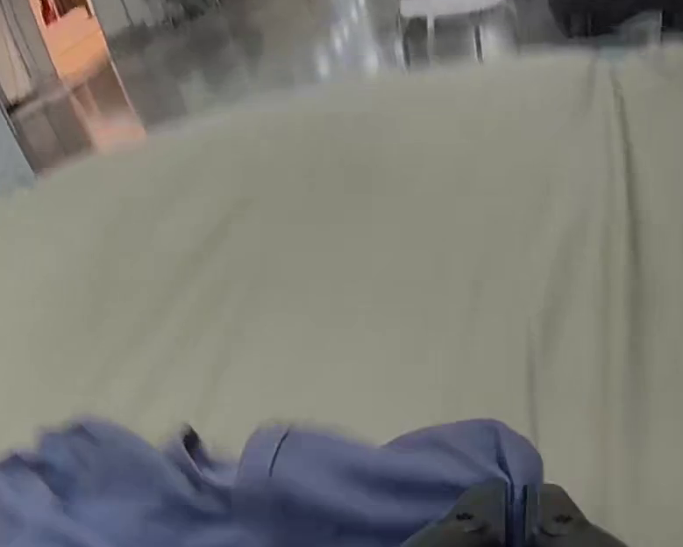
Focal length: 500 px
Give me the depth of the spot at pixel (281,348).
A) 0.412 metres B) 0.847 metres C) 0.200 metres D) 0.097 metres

A) 0.412 metres

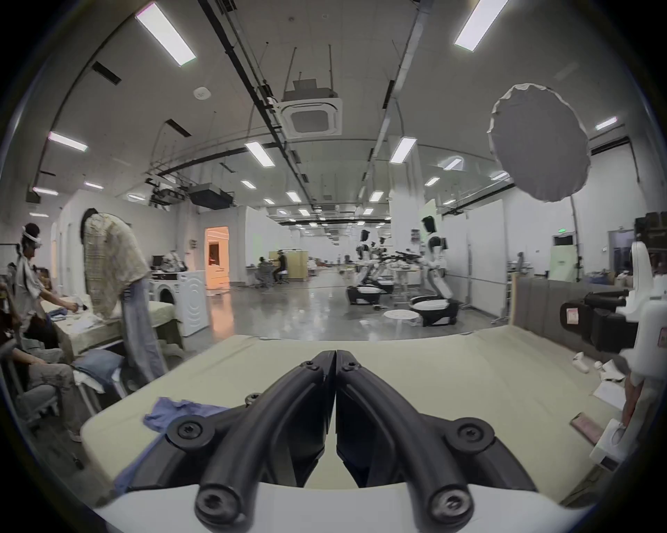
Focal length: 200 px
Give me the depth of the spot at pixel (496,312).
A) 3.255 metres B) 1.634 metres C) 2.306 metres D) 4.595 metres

C) 2.306 metres

